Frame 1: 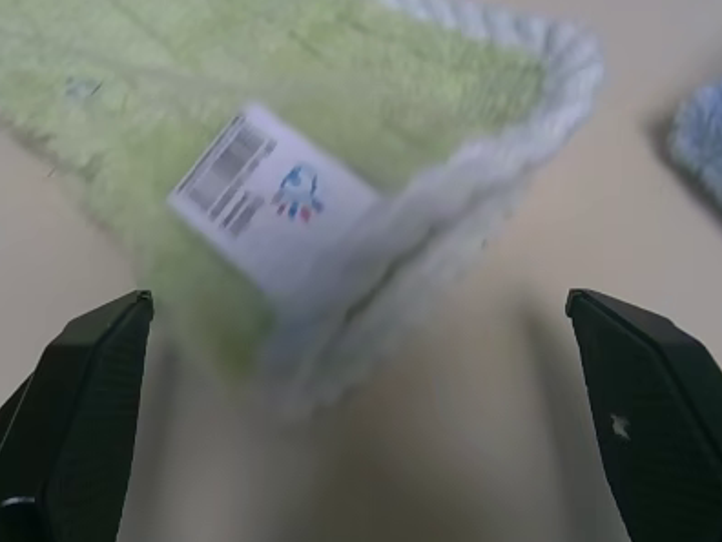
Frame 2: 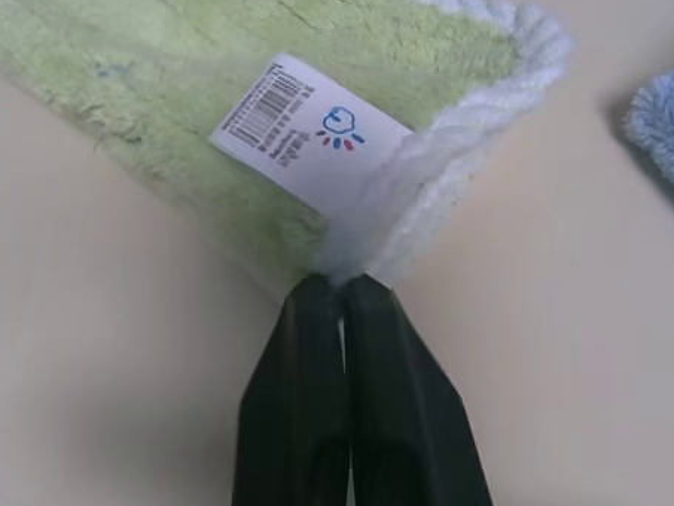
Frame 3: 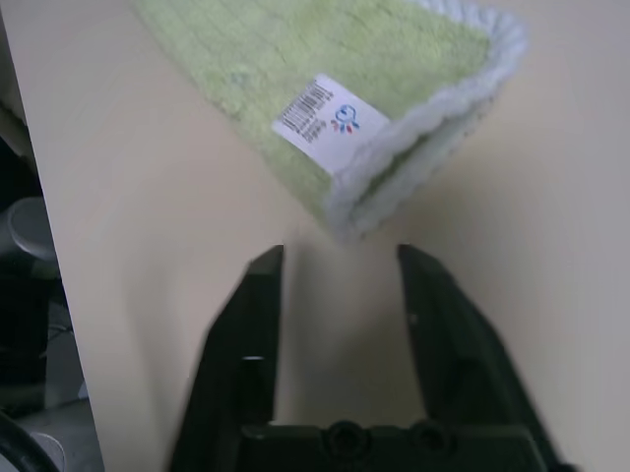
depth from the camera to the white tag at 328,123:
166 millimetres
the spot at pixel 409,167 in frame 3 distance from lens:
153 millimetres
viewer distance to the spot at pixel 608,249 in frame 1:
172 millimetres
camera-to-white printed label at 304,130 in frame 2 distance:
149 millimetres
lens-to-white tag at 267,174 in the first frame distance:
175 millimetres
